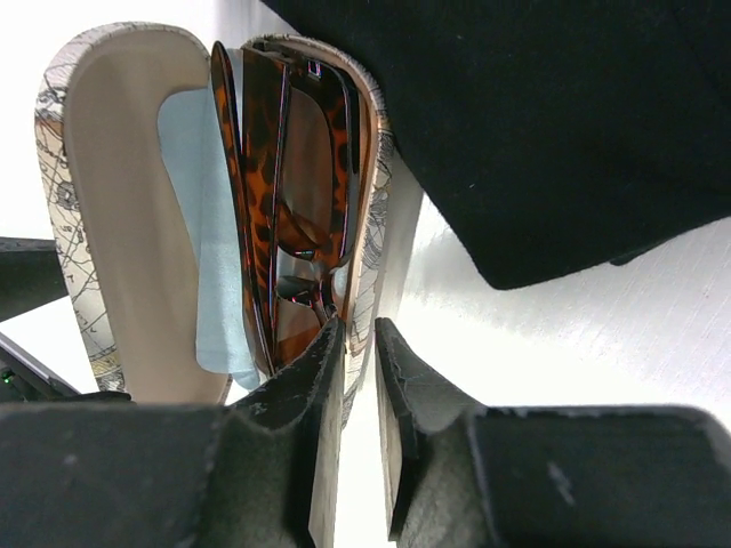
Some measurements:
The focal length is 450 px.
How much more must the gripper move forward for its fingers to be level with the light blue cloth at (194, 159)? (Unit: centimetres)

3.6

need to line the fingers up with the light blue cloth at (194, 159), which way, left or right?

left

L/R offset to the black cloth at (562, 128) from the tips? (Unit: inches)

1.7 right

